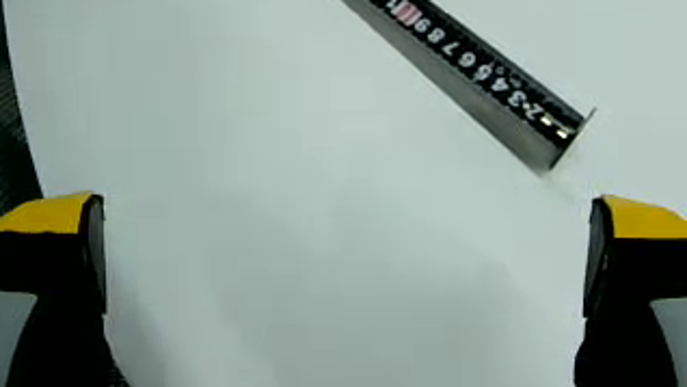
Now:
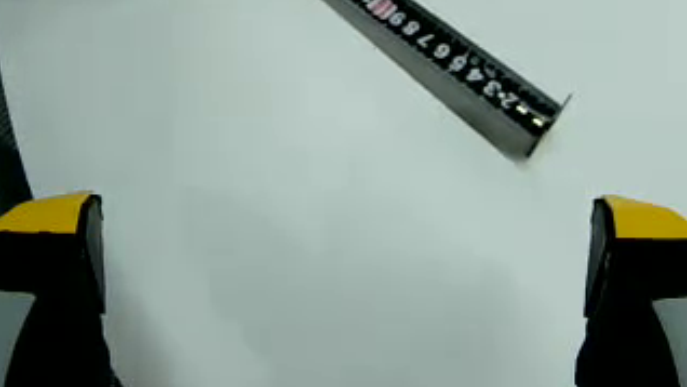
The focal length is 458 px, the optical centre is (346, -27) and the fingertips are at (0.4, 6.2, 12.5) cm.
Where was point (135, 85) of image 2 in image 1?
[151, 84]
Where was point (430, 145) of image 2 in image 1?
[453, 154]
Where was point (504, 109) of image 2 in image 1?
[529, 120]
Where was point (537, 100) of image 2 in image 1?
[562, 112]
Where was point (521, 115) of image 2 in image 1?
[546, 127]
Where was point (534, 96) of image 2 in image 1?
[558, 107]
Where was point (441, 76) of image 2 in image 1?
[466, 85]
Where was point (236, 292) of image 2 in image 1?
[240, 293]
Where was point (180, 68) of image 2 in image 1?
[198, 68]
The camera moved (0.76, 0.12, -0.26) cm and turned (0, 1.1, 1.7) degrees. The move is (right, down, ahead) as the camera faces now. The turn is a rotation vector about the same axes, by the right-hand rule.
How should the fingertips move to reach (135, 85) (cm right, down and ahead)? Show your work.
Match in image 1: (151, 84)
Lens distortion: too large to triangulate
Depth ≈ 20.6 cm
Right of the camera ≈ -10.5 cm
Down from the camera ≈ 5.6 cm
Offset = (right, down, depth) - fingertips = (-10.5, 5.6, 20.6) - (0.4, 6.2, 12.5) = (-10.9, -0.6, 8.1) cm
Between the fingers? no
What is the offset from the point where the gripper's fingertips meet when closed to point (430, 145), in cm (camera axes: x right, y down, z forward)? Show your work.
Match in image 1: (453, 154)
Lens distortion: too large to triangulate
Depth ≈ 17.9 cm
Right of the camera ≈ 3.5 cm
Down from the camera ≈ 7.2 cm
Offset = (right, down, depth) - fingertips = (3.5, 7.2, 17.9) - (0.4, 6.2, 12.5) = (3.1, 1.0, 5.4) cm
Between the fingers? no
